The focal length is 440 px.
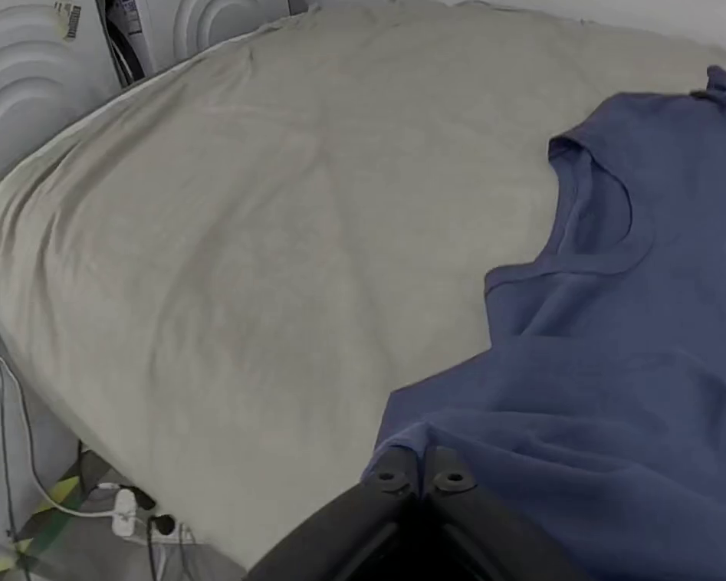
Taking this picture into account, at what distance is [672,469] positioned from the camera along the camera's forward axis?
0.468 ft

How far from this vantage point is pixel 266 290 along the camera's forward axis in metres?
0.29

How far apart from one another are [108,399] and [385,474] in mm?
258

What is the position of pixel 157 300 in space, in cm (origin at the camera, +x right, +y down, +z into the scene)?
(-15.0, 0.9, 30.0)

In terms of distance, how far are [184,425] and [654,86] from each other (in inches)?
24.66

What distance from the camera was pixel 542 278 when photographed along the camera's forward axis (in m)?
0.24

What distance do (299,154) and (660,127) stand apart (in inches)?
13.73

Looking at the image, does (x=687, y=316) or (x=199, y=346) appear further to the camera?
(x=199, y=346)

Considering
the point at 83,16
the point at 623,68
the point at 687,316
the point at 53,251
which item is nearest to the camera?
the point at 687,316

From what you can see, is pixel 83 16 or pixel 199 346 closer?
pixel 199 346

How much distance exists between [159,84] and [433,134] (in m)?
0.59

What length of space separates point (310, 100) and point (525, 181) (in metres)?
0.31

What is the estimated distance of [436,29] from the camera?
2.348 ft

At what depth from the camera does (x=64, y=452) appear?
0.70m

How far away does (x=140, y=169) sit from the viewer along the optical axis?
1.494 ft

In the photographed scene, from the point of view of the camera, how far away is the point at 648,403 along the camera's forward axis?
17.0 centimetres

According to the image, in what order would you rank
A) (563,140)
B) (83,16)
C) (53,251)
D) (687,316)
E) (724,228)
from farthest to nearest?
(83,16) → (53,251) → (563,140) → (724,228) → (687,316)

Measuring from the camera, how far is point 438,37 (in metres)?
0.67

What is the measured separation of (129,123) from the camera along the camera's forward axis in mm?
570

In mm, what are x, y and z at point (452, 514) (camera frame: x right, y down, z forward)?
(16, 43, 75)

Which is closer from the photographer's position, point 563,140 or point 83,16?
point 563,140

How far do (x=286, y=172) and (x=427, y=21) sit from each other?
2.073ft

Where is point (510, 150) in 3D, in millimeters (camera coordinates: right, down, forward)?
(130, -125, 361)
